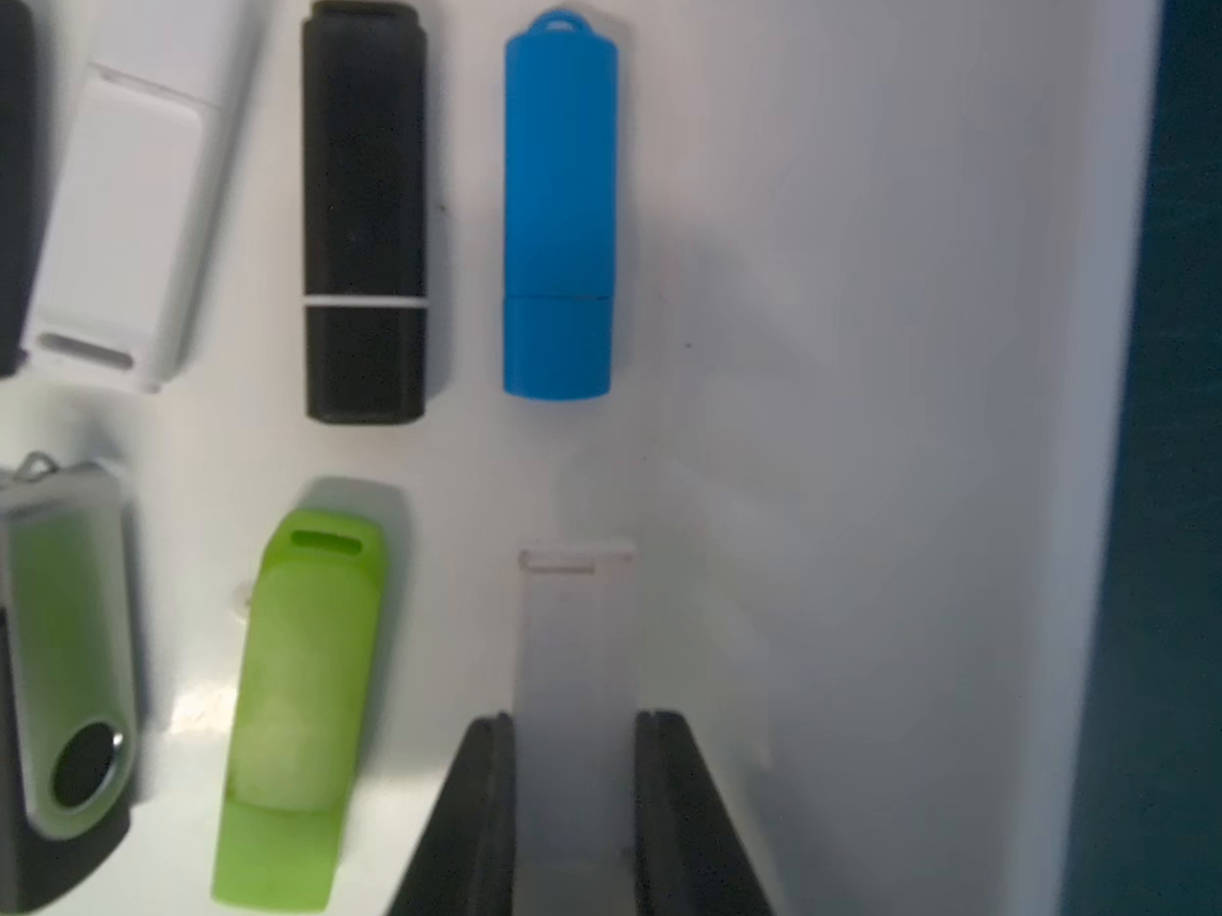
How wide does the black usb flash drive near (x=363, y=38) measure?

~1.7 cm

please estimate depth for the black usb flash drive near (x=363, y=38)

~9.6 cm

